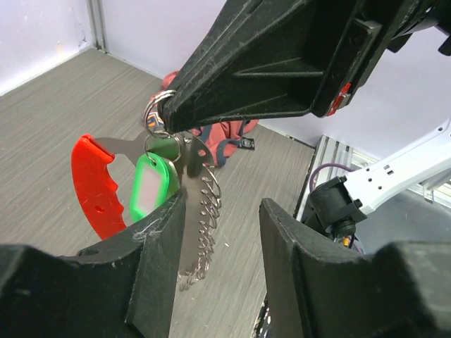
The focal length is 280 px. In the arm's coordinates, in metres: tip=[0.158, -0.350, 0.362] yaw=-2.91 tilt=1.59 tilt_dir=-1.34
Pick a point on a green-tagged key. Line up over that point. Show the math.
Green-tagged key: pixel (156, 183)
Spot straight below the gripper: (218, 209)
Gap right in the image ≈ -0.036 m
Gap up in the image ≈ 0.004 m
Image right, in the arm's axes = (cos(yaw), sin(yaw)) = (cos(-2.91), sin(-2.91)) = (-0.973, -0.230)
Image up, in the arm's axes = (-sin(yaw), cos(yaw)) = (0.230, -0.973)
Move = gap right × image right + gap up × image up = -0.036 × (-0.973, -0.230) + 0.004 × (0.230, -0.973) = (0.036, 0.004) m
Goal = tip + move = (0.158, -0.350) + (0.036, 0.004) = (0.194, -0.346) m
Length of the move = √(0.036² + 0.004²) = 0.036 m
Lined up before the move (within 0.02 m)? 0.036 ≥ 0.02, so no
